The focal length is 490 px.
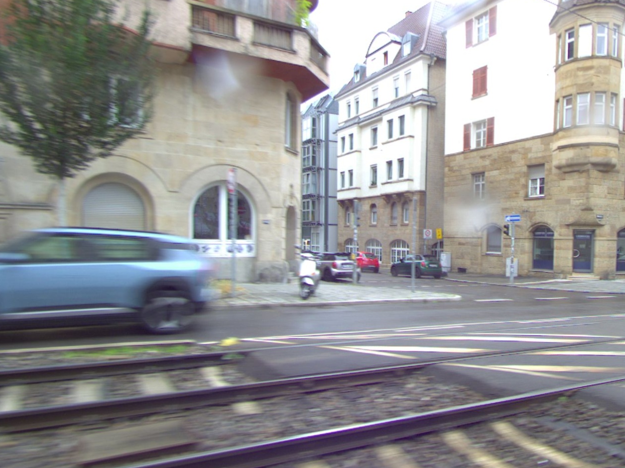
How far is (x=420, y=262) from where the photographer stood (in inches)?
1104

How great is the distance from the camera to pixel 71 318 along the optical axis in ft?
24.1

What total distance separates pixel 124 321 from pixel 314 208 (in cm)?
4531

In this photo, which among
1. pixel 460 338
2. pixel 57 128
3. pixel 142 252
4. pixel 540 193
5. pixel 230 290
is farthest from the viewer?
pixel 540 193

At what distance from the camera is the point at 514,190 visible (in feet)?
90.5

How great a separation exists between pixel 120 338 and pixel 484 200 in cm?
2677

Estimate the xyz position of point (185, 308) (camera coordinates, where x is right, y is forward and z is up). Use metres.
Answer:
(-1.97, 8.00, -1.13)

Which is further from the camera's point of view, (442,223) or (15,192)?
(442,223)

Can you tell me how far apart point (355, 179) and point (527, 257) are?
20532 mm

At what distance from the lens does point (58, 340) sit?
716 cm

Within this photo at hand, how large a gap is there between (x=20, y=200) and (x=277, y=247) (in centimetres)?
706

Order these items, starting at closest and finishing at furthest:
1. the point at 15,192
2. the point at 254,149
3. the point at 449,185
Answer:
the point at 15,192 → the point at 254,149 → the point at 449,185

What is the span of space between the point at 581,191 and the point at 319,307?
18643 millimetres

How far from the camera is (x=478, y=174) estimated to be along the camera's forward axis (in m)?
30.8

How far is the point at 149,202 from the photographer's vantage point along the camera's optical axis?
50.4 ft

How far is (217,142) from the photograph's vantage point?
1588 centimetres

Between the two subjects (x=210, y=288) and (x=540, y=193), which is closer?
(x=210, y=288)

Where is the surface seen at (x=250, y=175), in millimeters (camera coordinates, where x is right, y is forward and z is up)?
(-1939, 16311, 1809)

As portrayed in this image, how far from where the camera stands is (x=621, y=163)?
24.5m

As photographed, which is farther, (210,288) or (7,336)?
(210,288)

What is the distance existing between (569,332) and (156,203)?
38.8 feet

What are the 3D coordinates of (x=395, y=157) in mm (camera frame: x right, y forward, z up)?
(6649, 38547, 5837)

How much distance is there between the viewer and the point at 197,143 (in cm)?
1561
